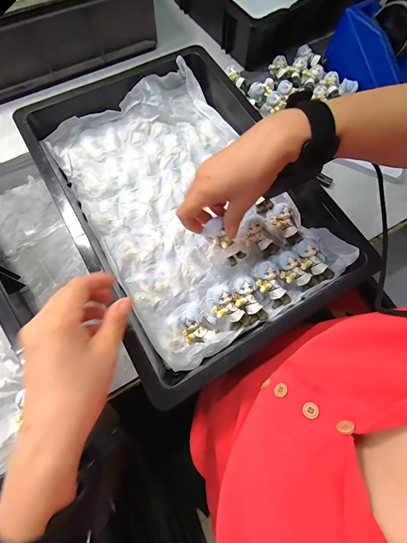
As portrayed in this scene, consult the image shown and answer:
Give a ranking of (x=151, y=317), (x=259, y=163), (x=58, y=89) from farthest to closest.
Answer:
(x=58, y=89) → (x=151, y=317) → (x=259, y=163)

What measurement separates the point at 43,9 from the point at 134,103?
0.197 metres

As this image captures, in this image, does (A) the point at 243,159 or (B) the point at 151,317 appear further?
(B) the point at 151,317

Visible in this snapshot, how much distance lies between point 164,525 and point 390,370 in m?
0.543

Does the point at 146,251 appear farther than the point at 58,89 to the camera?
No

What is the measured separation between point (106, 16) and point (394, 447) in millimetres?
665

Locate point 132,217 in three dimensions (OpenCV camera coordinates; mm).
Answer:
(-103, -78, 380)

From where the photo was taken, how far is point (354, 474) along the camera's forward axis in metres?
0.163

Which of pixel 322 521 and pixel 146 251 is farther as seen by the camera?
pixel 146 251

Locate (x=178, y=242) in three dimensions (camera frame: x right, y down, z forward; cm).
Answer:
(-3.5, -4.2, 37.2)

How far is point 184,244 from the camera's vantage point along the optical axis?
368mm

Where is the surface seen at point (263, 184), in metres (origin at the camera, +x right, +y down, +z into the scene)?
(0.059, -0.084, 0.255)

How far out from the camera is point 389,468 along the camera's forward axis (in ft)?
0.520

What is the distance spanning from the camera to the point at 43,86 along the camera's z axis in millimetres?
476

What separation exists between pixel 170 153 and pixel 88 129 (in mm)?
131

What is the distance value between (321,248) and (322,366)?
20.3 cm

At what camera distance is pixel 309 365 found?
215mm

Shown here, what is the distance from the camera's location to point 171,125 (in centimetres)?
43.5

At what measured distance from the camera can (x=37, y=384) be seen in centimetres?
16.4

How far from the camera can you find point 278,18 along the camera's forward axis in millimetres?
471

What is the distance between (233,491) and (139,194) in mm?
357

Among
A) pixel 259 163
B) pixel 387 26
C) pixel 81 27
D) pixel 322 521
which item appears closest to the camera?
pixel 322 521

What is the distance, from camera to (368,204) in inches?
16.10
